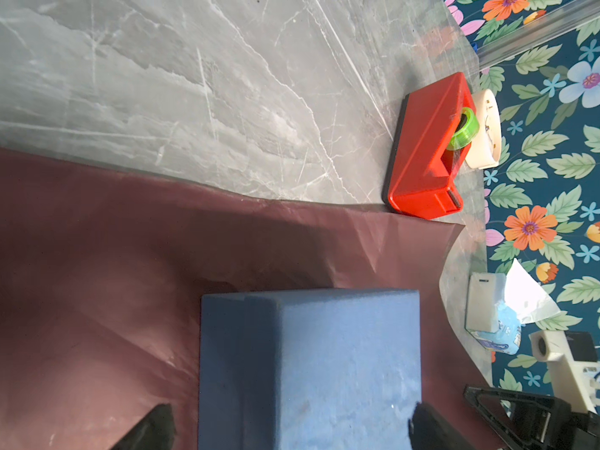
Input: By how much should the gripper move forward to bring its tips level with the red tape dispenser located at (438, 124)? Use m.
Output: 0.276 meters
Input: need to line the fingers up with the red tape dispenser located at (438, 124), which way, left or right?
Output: right
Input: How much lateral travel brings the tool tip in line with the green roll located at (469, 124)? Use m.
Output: right 0.190 meters
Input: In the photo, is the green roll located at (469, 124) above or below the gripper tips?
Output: above
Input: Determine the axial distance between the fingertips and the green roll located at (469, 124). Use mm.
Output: 272 millimeters
